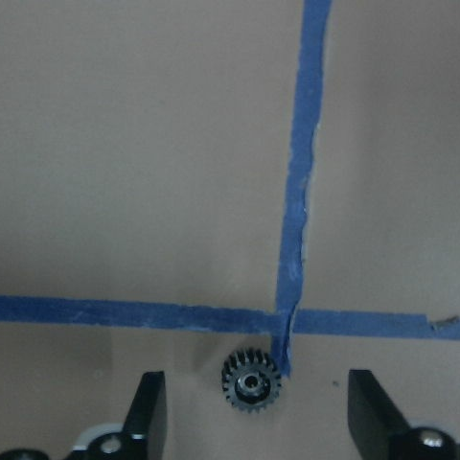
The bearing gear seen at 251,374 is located 8 mm from the end effector's fingertips.
